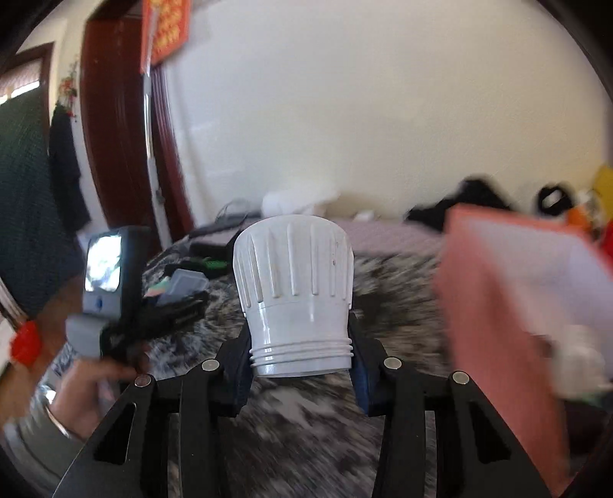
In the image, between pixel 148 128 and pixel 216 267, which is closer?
pixel 216 267

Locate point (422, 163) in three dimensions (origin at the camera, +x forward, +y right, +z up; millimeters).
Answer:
(509, 310, 247)

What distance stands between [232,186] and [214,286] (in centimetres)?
45.9

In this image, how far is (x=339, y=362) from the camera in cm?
8.2

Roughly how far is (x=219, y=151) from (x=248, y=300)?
72.6cm

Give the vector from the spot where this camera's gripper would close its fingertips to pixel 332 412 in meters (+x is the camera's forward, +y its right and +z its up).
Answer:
(0.058, 0.029, -0.107)

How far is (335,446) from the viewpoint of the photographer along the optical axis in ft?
0.513

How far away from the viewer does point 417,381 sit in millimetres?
64

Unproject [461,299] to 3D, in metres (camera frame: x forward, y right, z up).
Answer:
(0.212, 0.176, -0.043)

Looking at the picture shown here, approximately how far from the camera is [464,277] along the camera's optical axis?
0.689ft

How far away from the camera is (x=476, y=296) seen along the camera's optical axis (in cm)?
17.8

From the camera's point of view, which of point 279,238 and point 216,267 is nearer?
point 279,238

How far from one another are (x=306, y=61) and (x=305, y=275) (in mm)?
641

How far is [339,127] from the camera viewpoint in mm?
533

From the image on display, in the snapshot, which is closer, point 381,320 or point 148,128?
point 381,320

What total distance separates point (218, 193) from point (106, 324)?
694 millimetres

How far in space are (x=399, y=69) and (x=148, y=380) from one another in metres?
0.677

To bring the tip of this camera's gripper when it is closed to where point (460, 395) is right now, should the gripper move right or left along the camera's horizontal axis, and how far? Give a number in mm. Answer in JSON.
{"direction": "right", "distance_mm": 51}

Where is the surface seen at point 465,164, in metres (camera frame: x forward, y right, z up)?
(0.463, 0.427, 0.248)

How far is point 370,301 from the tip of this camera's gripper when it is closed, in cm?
20.8

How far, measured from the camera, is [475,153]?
0.436m

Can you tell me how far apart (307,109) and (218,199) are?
1.424 feet

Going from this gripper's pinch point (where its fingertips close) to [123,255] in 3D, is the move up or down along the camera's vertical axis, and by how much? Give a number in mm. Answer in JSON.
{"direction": "up", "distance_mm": 40}

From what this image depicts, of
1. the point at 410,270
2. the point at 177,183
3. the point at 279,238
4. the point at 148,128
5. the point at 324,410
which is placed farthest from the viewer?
the point at 177,183

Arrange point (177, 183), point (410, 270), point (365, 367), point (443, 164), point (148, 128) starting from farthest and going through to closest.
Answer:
point (177, 183), point (148, 128), point (443, 164), point (410, 270), point (365, 367)

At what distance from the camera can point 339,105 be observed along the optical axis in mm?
501

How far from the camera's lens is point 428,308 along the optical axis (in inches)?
11.09
